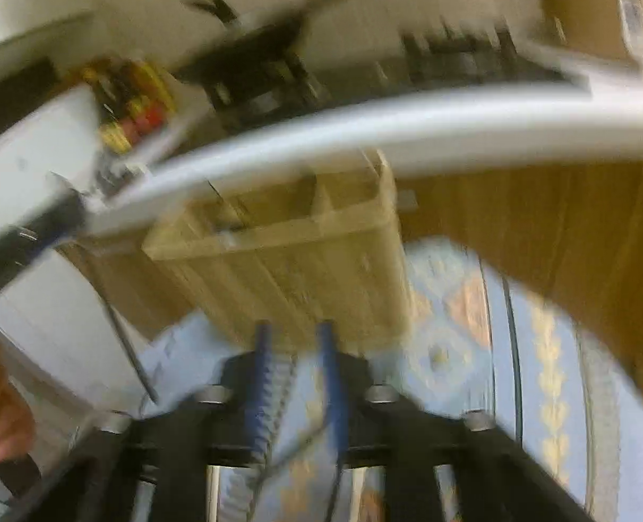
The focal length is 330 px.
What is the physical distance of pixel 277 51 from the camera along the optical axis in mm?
499

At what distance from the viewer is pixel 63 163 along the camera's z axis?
1.982 feet

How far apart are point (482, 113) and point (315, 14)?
2.107 ft

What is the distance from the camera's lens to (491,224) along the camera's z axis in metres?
0.402

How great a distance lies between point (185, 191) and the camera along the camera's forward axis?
0.414 m

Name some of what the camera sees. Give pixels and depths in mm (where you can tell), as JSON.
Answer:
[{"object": "spoon handle", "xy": [128, 349]}, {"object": "basket", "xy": [298, 249], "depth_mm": 195}]

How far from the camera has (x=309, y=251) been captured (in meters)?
0.196

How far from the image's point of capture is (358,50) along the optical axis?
2.435 feet

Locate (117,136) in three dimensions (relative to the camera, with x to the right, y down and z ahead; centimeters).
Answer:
(-52.1, -32.1, 67.9)

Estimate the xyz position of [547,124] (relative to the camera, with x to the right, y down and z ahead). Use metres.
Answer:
(0.250, -0.145, 0.271)

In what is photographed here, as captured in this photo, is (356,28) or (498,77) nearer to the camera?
(498,77)

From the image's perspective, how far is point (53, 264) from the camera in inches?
22.72

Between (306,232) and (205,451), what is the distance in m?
0.137

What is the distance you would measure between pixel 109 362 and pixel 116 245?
38.4cm

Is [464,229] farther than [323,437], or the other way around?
[464,229]

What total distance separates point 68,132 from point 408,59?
829 mm

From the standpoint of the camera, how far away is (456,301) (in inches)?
11.03
